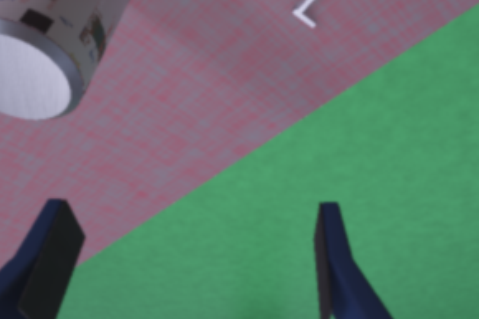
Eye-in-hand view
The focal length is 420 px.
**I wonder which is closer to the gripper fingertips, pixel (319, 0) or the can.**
can

